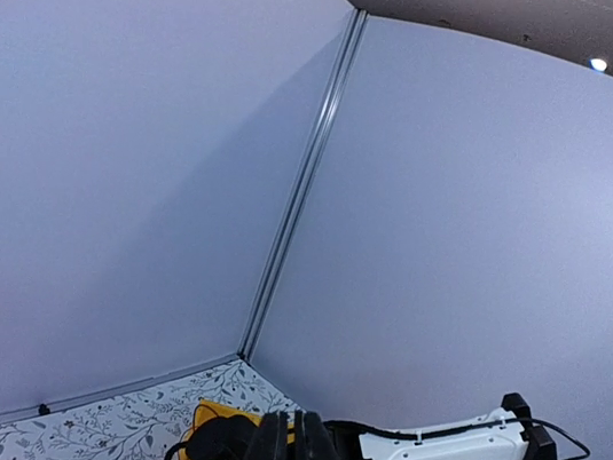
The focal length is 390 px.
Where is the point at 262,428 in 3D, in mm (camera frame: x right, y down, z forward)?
(-10, 46, 83)

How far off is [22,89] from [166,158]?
0.276 metres

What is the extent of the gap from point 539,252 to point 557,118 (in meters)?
0.258

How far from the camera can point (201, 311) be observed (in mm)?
850

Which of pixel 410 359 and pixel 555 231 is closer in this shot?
pixel 555 231

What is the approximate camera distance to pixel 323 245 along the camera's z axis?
91.7 cm

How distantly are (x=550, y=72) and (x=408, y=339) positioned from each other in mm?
624

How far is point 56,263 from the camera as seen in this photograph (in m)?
0.531

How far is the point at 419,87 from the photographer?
2.563ft

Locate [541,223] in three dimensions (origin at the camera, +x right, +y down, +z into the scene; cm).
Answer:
(44.2, -1.2, 64.6)

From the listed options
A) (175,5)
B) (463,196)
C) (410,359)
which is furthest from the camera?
(410,359)

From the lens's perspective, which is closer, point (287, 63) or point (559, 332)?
point (559, 332)

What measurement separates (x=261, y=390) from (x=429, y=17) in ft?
10.608

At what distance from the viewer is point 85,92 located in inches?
18.37

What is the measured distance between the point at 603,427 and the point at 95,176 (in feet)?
3.336

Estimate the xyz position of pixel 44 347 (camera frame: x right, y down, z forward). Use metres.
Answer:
(-0.455, 0.206, 0.554)

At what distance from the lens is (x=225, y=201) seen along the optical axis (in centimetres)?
77.8

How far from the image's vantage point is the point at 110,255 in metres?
0.609

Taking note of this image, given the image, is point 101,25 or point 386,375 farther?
point 386,375

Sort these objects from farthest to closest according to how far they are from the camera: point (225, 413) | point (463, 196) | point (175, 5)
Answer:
1. point (463, 196)
2. point (225, 413)
3. point (175, 5)

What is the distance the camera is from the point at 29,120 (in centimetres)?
41.8

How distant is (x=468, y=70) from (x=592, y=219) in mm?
387

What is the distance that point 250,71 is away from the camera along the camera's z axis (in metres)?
0.688
